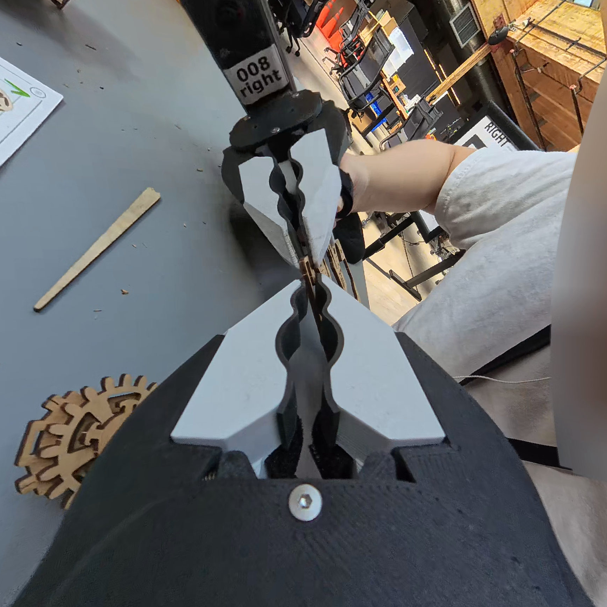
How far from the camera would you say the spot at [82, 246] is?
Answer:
roughly 14.5cm
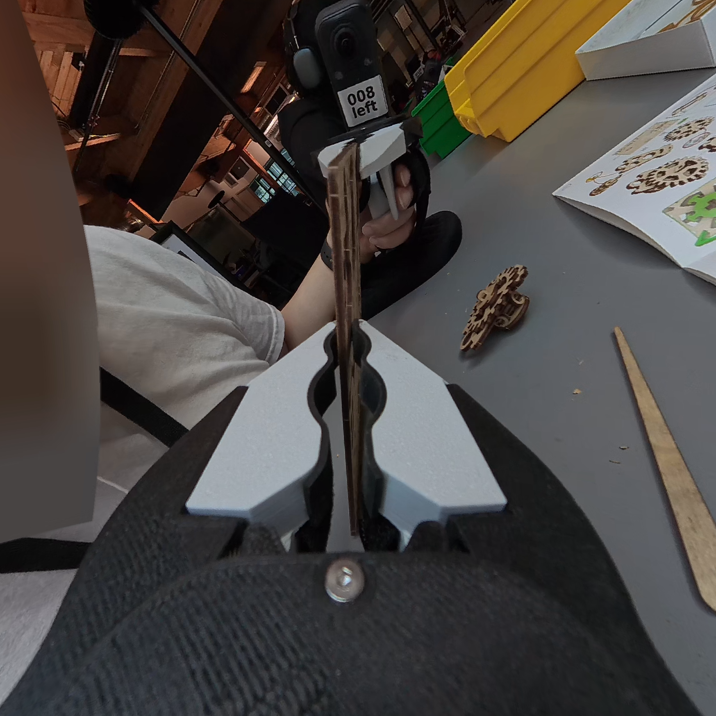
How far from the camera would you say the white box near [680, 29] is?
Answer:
roughly 22.3cm
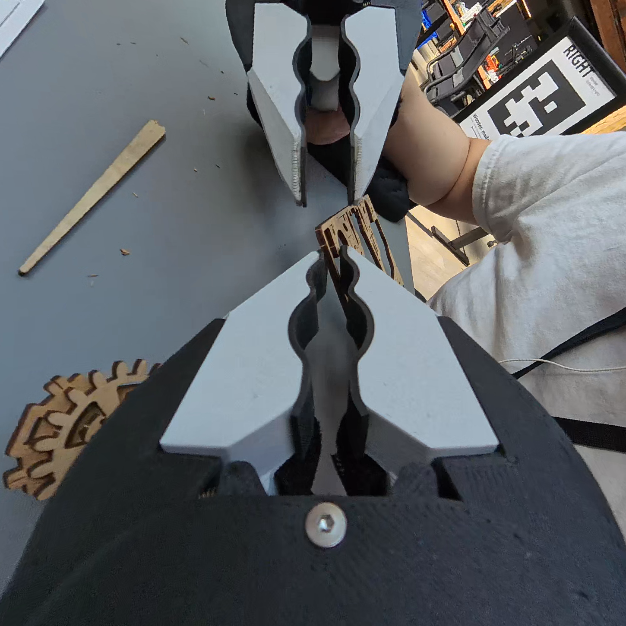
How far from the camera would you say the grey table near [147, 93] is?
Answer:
roughly 18.4cm
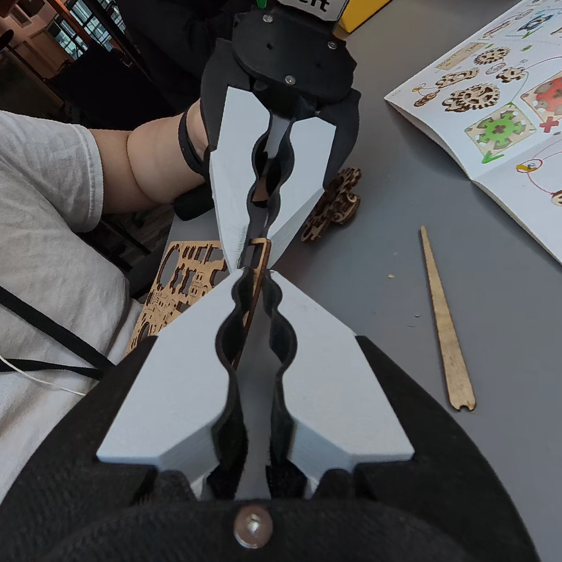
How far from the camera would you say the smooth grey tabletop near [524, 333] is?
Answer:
roughly 13.8cm
